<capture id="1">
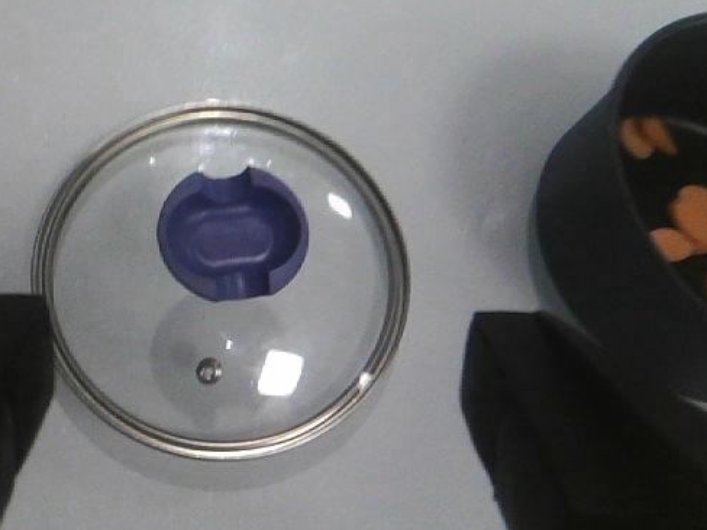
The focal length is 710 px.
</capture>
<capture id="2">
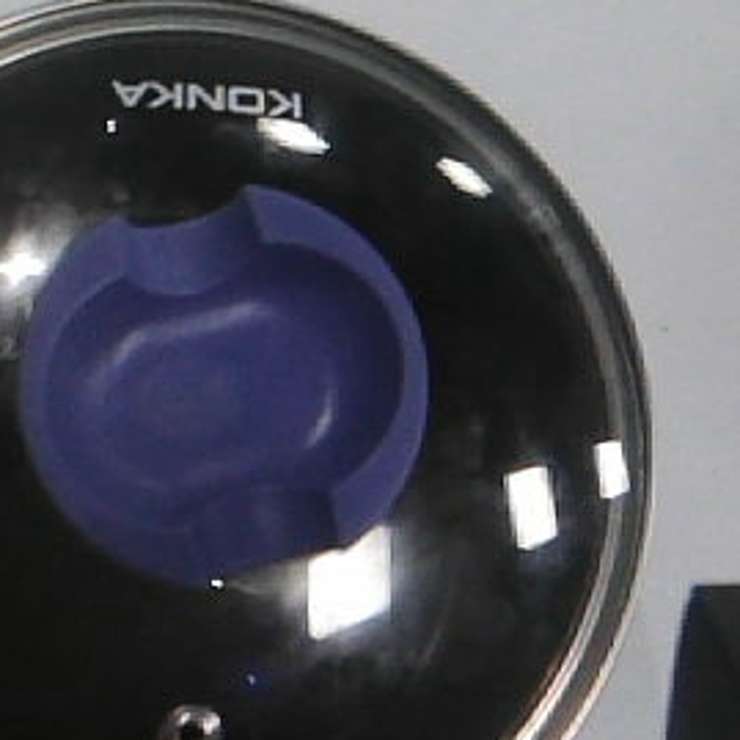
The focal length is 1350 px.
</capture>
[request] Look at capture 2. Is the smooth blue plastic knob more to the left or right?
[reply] left
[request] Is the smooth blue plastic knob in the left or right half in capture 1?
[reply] left
